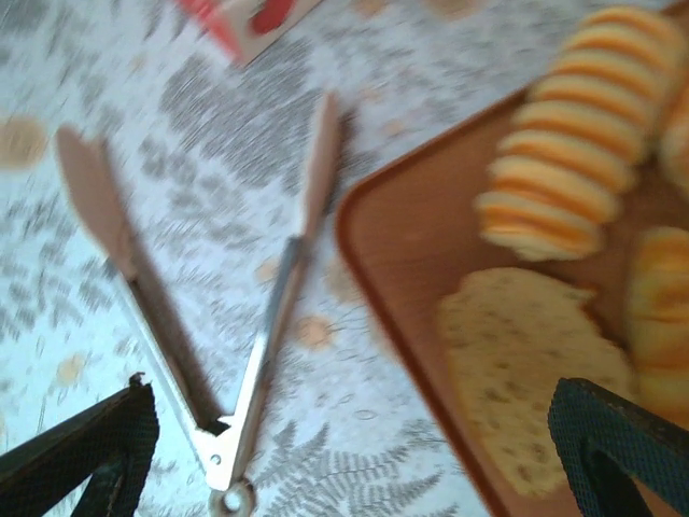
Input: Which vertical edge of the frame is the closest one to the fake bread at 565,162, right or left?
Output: Right
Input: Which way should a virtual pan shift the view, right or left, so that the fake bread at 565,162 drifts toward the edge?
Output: Left
